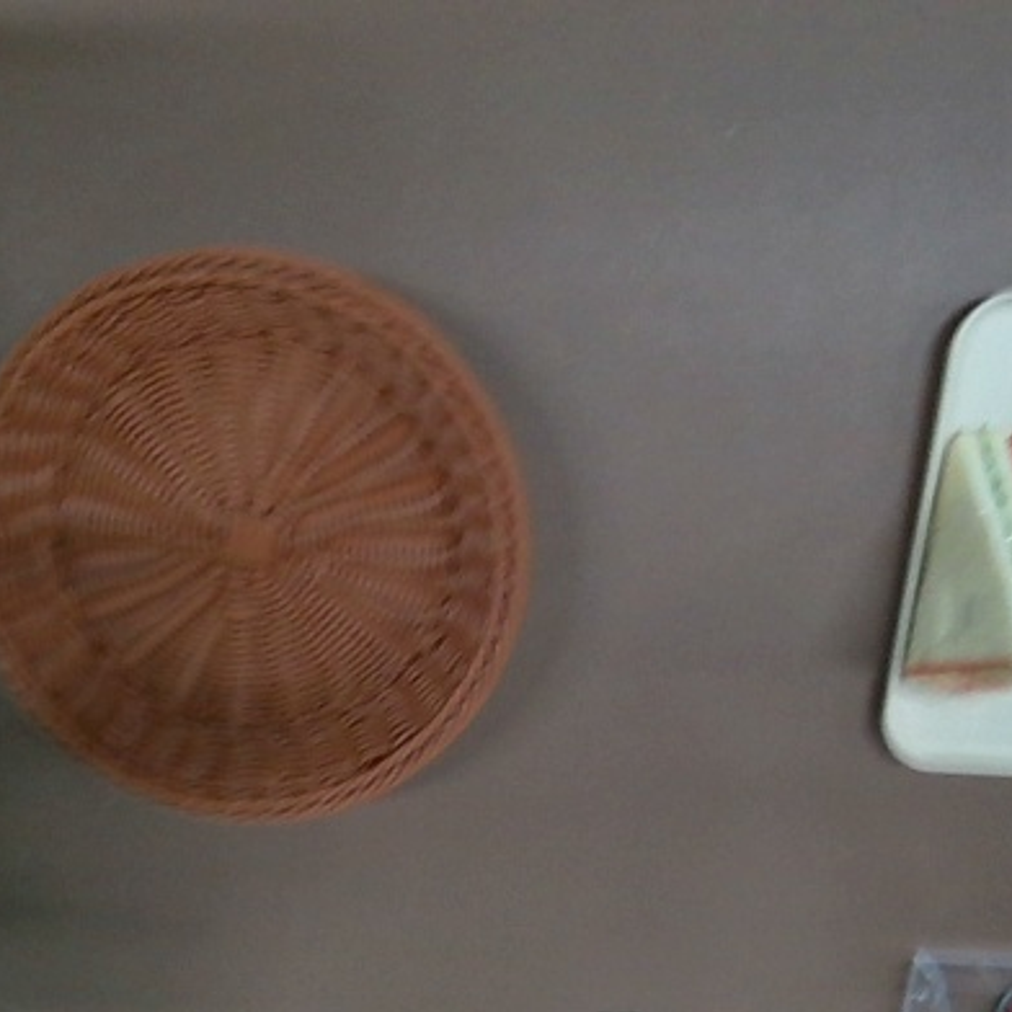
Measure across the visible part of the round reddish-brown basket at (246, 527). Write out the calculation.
Physical size ≈ 29.0 cm
Opposite edges: (242, 251), (242, 817)
Size in the image = 817 - 251 = 566 px
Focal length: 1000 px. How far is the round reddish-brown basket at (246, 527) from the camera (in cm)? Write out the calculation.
Distance from the camera = focal length × physical size / size in the image = 1000 × 29.0 / 566 = 51.2 cm
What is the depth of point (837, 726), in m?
0.588
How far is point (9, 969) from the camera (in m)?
0.638
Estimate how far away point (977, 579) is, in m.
0.553
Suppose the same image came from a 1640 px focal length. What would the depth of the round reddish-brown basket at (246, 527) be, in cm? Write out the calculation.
Distance from the camera = focal length × physical size / size in the image = 1640 × 29.0 / 566 = 84.0 cm
